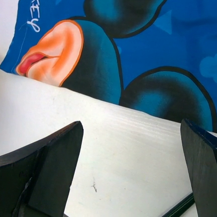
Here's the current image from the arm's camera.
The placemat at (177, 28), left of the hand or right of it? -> Right.
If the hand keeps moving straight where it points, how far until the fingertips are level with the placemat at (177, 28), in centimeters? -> 15.9cm.
